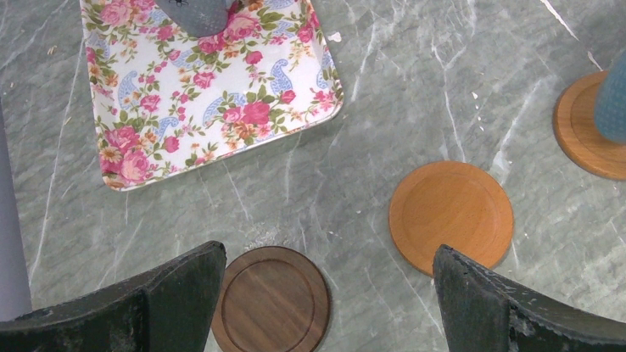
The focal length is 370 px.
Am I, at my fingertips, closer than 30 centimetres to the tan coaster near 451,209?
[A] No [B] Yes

B

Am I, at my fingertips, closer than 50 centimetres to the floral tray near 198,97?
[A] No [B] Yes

B

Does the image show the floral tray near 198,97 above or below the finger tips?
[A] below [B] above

B

